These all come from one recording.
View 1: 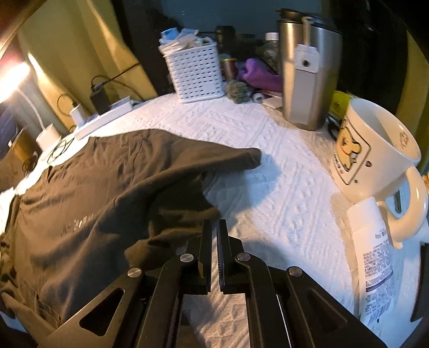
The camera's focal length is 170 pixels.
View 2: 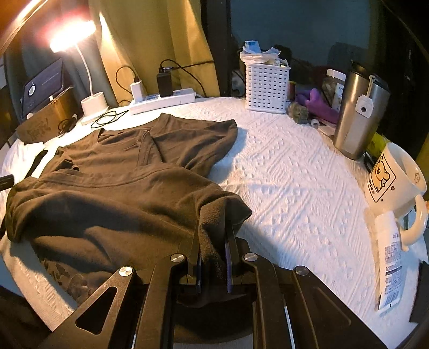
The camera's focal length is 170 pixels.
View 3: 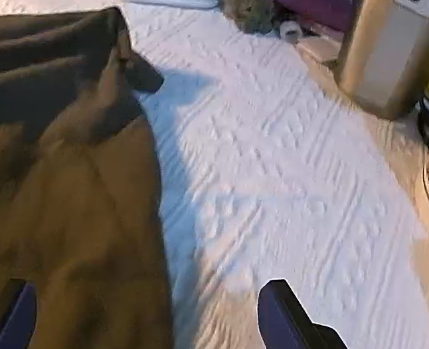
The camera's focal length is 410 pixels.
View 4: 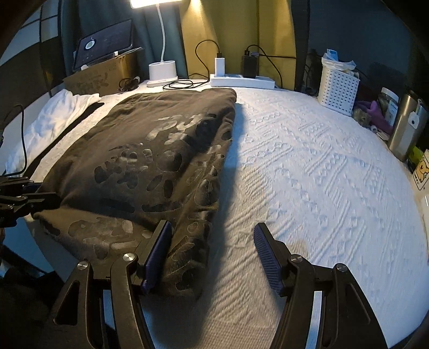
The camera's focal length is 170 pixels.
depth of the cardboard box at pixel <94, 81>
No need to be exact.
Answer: Roughly 14 in.
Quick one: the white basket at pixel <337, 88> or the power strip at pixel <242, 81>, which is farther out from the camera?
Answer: The power strip.
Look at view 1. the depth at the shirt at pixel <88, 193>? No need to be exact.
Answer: Roughly 7 in.
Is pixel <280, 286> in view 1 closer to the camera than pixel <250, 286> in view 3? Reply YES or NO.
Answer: YES.
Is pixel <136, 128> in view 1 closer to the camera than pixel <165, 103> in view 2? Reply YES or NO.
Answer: YES.
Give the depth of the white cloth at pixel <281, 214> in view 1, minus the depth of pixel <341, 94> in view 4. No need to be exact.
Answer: -6 in.
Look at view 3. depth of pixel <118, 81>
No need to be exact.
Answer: Roughly 9 in.
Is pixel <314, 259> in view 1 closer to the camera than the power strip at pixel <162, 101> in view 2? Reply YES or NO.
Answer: YES.
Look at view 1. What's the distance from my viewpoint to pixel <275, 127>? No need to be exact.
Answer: Roughly 8 in.
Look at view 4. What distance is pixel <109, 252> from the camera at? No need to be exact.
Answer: Roughly 4 in.
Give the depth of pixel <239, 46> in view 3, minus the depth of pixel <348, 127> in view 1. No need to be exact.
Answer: 8 in.
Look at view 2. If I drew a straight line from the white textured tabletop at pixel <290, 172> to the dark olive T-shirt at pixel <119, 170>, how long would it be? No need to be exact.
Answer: Roughly 10 in.
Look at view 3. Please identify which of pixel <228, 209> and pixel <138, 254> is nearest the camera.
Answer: Pixel <138, 254>.
